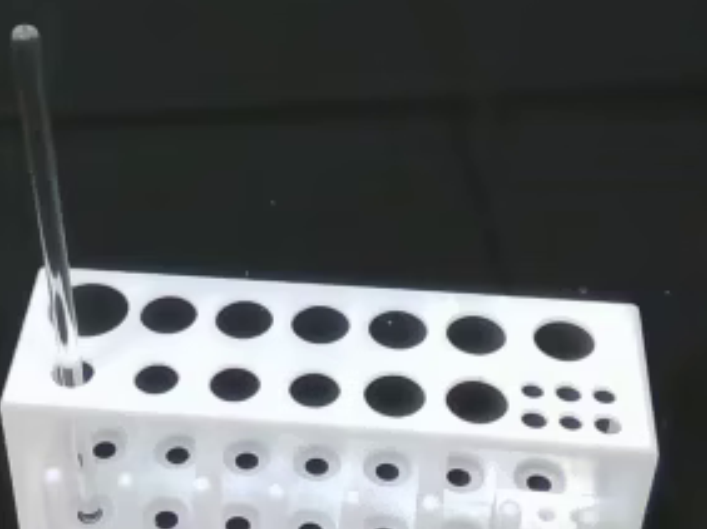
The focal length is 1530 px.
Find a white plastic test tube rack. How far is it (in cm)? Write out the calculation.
Location: (332, 480)
Edges: (6, 433), (647, 493)
Apparent size = √((647 - 6)² + (493 - 433)²) = 644 px
Real size ≈ 22.5 cm
Distance from the camera = focal length · real size / apparent size = 1530 · 22.5 / 644 = 53.5 cm
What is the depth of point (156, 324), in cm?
57.6
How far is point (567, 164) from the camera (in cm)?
76.6
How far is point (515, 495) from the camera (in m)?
0.534
